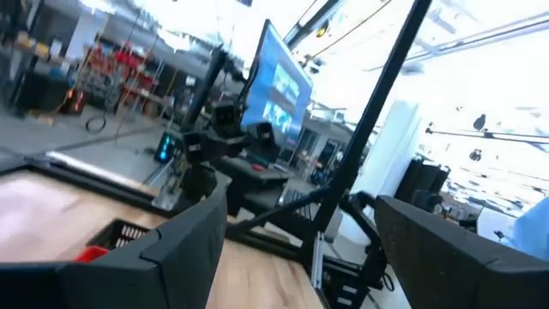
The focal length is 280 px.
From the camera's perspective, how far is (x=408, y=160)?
347.4cm

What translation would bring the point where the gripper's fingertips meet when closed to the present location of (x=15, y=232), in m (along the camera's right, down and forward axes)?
(-0.398, 0.092, 0.299)

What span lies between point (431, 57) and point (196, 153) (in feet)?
13.644

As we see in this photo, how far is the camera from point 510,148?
3.450m

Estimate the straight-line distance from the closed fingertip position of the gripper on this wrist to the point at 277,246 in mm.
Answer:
703

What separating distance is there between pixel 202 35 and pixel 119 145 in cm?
191.8

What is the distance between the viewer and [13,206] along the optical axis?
459 millimetres

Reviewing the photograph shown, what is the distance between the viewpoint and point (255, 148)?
0.591 metres

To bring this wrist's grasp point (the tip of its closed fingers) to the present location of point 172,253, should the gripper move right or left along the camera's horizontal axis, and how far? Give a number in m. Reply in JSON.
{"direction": "left", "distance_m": 0.034}

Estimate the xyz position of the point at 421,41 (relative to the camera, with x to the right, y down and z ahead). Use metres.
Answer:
(1.951, -1.557, 3.712)

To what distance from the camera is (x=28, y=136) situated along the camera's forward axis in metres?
2.576

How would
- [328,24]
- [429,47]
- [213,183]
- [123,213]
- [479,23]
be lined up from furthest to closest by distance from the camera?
[328,24]
[429,47]
[479,23]
[213,183]
[123,213]

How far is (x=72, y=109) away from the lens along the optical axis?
366.0cm

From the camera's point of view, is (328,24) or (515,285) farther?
(328,24)

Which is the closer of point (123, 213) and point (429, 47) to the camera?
point (123, 213)

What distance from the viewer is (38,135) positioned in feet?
8.812

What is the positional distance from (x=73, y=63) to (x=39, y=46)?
0.424m

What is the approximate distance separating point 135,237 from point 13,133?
2.897 meters

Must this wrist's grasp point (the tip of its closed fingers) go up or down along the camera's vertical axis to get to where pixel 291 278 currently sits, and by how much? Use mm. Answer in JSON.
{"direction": "down", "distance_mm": 264}

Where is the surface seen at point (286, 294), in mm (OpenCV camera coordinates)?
(19, 285, 573)

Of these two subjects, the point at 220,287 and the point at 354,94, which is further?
the point at 354,94

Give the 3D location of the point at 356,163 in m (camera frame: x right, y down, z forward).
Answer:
(0.222, 0.018, 0.777)

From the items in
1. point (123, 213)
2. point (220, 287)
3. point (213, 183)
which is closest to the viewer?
point (220, 287)

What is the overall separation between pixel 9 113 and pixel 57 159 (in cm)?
315.3

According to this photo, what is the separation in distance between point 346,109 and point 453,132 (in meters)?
1.535

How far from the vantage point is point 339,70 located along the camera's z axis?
4448 mm

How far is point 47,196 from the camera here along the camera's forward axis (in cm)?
52.3
